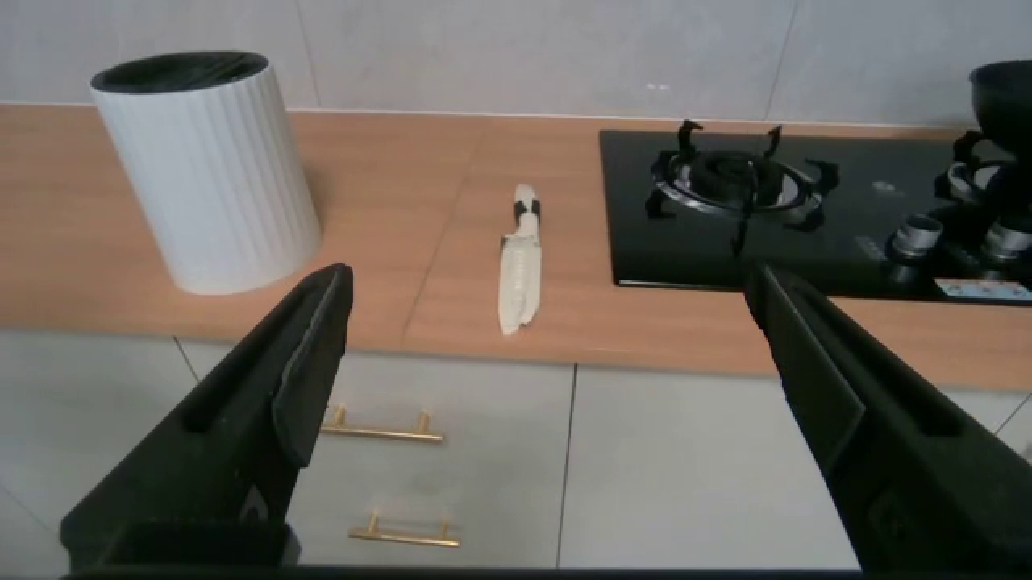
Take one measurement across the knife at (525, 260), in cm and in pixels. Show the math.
Physical span ≈ 4.3 cm
Edge pixels: (499, 259), (540, 261)
Span in the image = √((540 - 499)² + (261 - 259)²) = 41 px
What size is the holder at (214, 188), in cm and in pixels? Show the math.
Physical span ≈ 22.9 cm
Edge pixels: (174, 54), (244, 290)
Span in the image = √((244 - 174)² + (290 - 54)²) = 246 px
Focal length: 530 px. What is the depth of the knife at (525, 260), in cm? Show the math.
Depth = focal length · physical span / span in the image = 530 · 4.3 / 41 = 55.6 cm
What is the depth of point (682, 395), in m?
0.492
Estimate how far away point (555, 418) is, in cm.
53.3
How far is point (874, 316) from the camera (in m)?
0.493
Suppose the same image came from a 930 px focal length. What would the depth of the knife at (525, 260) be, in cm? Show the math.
Depth = focal length · physical span / span in the image = 930 · 4.3 / 41 = 97.5 cm
